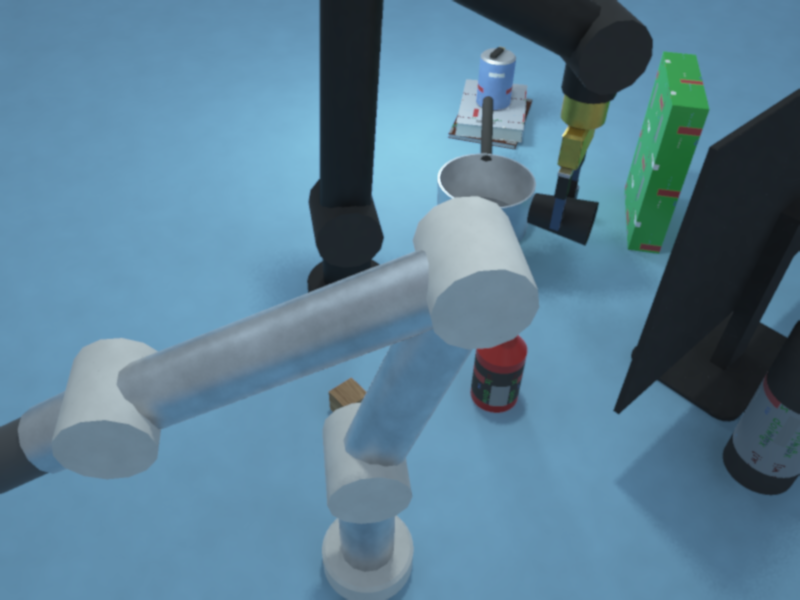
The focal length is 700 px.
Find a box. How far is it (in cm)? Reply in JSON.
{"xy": [664, 150], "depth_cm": 110.0}
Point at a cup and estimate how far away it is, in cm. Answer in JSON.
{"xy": [571, 217], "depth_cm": 108.1}
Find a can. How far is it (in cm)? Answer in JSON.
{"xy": [496, 78], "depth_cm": 146.0}
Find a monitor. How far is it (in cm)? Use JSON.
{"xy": [726, 271], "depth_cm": 82.9}
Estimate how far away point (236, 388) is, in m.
0.538
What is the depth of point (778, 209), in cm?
84.3
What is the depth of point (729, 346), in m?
0.998
